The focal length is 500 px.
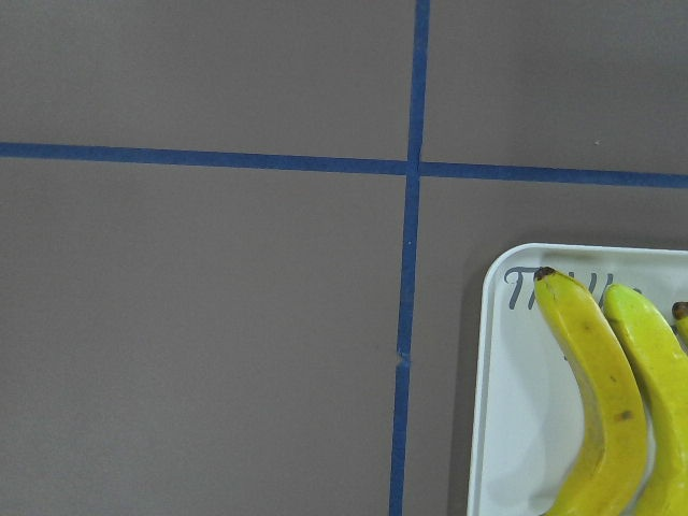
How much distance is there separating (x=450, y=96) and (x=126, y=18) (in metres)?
0.23

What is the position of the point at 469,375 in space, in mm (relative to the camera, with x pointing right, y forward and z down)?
(90, 362, 83)

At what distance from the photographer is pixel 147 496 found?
1.193 feet

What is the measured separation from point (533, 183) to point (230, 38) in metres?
0.23

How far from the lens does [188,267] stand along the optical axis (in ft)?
1.15

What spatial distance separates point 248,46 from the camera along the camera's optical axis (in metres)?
0.34

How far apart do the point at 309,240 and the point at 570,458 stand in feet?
0.82

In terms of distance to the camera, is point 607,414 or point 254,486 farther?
point 254,486

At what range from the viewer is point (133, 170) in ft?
1.13

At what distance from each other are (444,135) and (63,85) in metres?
0.26

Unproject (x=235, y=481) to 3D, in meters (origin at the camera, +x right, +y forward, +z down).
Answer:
(-0.079, 0.364, 0.160)

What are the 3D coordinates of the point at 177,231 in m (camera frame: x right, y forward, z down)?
(-0.116, 0.349, -0.020)

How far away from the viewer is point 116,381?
35.6cm

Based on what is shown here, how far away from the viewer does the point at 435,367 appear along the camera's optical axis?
0.36 metres

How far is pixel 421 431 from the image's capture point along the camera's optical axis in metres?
0.36

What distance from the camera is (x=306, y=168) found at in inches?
13.69

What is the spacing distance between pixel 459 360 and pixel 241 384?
0.16 meters

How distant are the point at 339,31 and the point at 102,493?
369mm

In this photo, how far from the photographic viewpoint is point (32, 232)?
0.35 m
